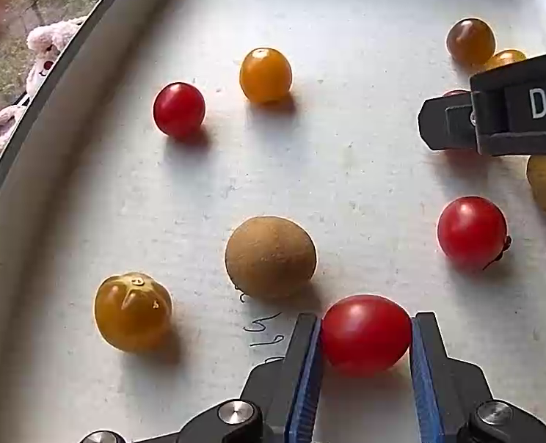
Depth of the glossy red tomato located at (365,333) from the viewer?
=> 11.1 centimetres
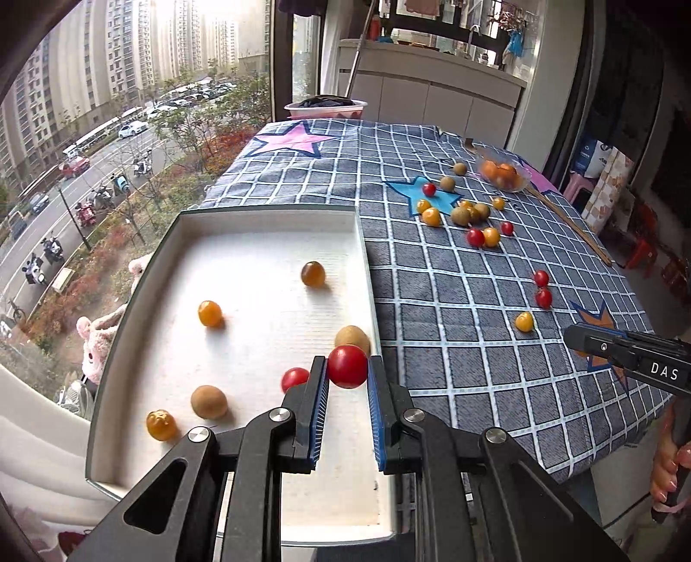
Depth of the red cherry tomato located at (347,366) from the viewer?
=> 11.2 centimetres
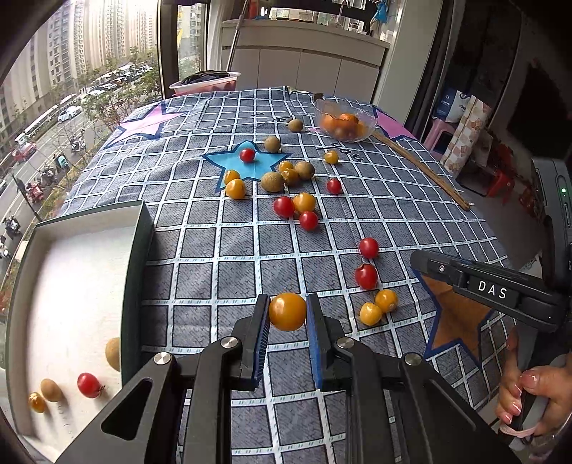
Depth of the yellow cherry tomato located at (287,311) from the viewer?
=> 10.7 centimetres
